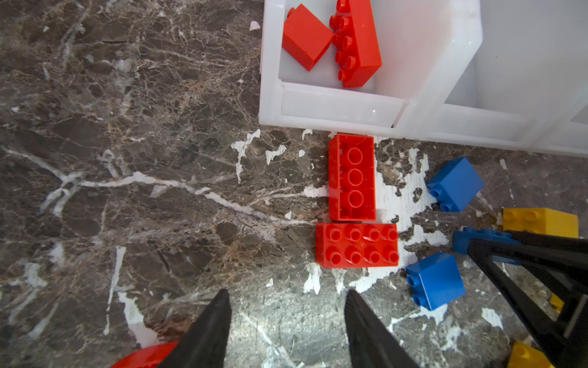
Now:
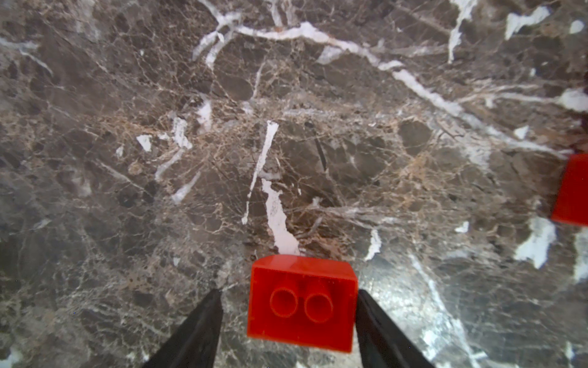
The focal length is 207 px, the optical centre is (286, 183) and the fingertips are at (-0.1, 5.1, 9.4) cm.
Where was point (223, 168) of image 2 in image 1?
[80, 294]
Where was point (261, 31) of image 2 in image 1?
[101, 182]
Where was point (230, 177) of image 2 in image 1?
[88, 299]
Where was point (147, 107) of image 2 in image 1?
out of view
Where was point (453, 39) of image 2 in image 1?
[238, 168]
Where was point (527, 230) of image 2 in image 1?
[306, 272]
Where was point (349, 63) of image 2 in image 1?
[174, 194]
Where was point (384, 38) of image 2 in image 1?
[195, 174]
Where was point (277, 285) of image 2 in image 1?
out of view
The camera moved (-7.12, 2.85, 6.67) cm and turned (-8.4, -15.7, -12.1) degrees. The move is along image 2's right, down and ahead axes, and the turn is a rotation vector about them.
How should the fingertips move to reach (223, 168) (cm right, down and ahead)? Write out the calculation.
In image 1: (80, 294)
Lens distortion: small
With the camera's turn undone = (80, 294) rotated by (8.4, 15.7, 12.1) degrees = (166, 212)
Parallax in x = 166 - 223 = -57 px
Pixels from centre = 166 - 286 = -120 px
Depth = (focal length * move right - pixels from centre * move ahead) / parallax = (207 * (-7.12) - (-120) * 6.67) / (-57) = (-1473.84 - (-800.4)) / (-57) = -673.44 / (-57) = 11.8 cm
Right of the camera = (x - centre x) * depth / focal length = (223 - 286) * 11.8 / 207 = -3.6 cm
Down from the camera = (y - centre y) * depth / focal length = (168 - 183) * 11.8 / 207 = -0.9 cm
From the fingertips = (right, down, depth) - fingertips = (-3.6, -0.9, 11.8) - (-0.1, 5.1, 9.4) = (-3.5, -6.0, 2.4) cm
Between the fingers? no
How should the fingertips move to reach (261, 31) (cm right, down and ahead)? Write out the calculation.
In image 1: (101, 182)
Lens distortion: small, but non-square pixels can throw off triangulation
Depth ~ 11.3 cm
Right of the camera ~ -1.4 cm
Down from the camera ~ -7.7 cm
From the fingertips = (right, down, depth) - fingertips = (-1.4, -7.7, 11.3) - (-0.1, 5.1, 9.4) = (-1.3, -12.8, 1.9) cm
Between the fingers? no
